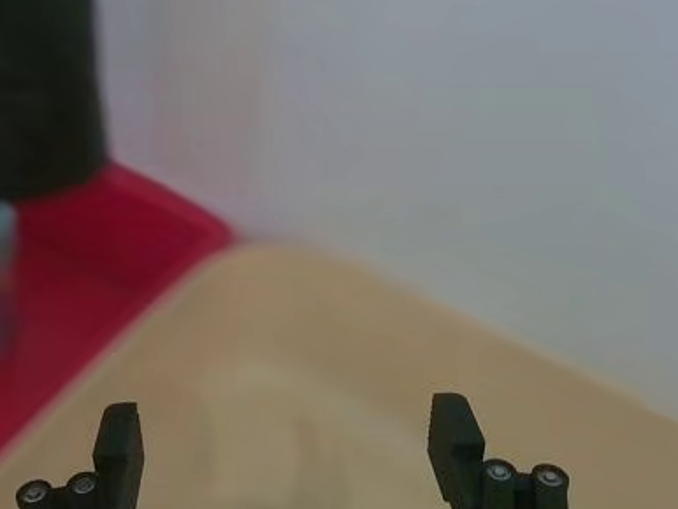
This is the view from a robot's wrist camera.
Checking: how far is pixel x=487, y=169 from my camera right now? Report lengths in centimeters.
27.6 centimeters

please estimate depth for pixel x=269, y=394
Report lengths in centimeters.
33.2 centimeters

Can you tell me whether pixel x=606, y=74 or pixel x=366, y=311 is closer to the camera?
Pixel x=606, y=74

Next, the distance between pixel x=487, y=169 and pixel x=601, y=102. Report lengths in centimeters.
4.7 centimeters

How much distance separates the camera from pixel x=23, y=478? Report lengths in centimeters.
20.6 centimeters

Give me the depth of pixel x=657, y=132. Report lengths in centimeters.
24.6 centimeters

